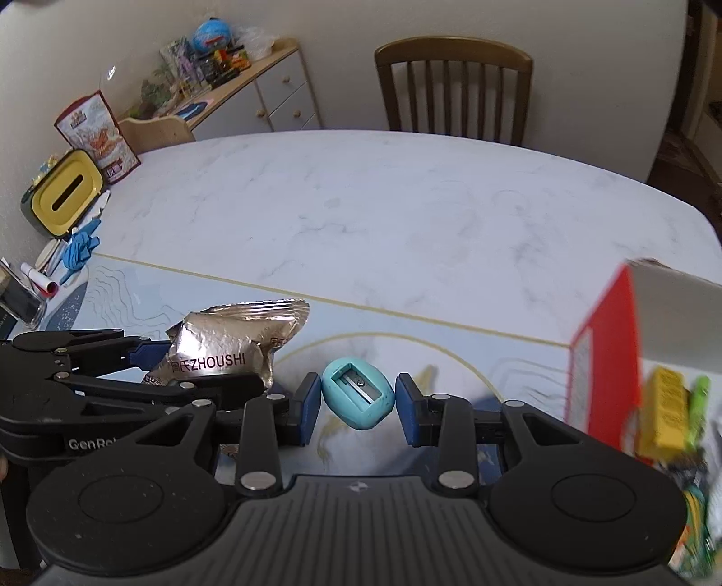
Q1. How much farther off is the desk seen at <361, 203> than the turquoise pencil sharpener seen at <358, 398> (millimetres)?
A1. 250 mm

Q2. How much farther off is the pale blue mat seen at <135, 297> than the silver foil snack packet seen at <235, 340> (millimetres)?
A2. 202 mm

Q3. How much farther off is pixel <373, 32> than pixel <156, 218> (millimetres)?
A3. 350 mm

Q4. How much farther off is pixel <256, 245> than pixel <347, 285> (millimetres)?
A4. 56 mm

